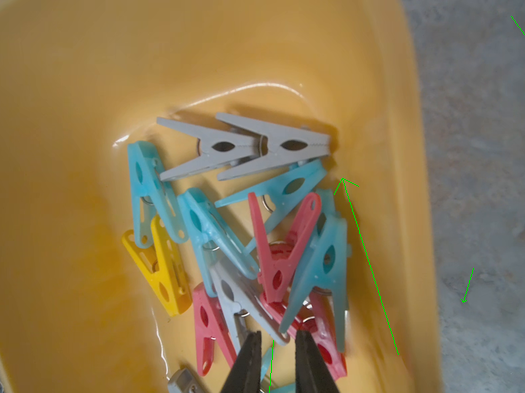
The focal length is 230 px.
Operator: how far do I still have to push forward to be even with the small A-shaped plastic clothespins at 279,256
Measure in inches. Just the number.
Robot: 0.9
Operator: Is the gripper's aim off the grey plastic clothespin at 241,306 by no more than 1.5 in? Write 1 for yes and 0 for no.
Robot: 1
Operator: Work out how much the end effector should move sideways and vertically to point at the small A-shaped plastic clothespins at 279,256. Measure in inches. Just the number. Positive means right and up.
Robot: +0.0, +0.9
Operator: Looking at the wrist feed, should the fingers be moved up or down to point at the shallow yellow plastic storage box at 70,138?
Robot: up
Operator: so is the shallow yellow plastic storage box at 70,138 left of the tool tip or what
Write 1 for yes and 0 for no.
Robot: 1
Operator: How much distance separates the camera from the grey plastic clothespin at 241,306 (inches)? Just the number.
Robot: 4.7
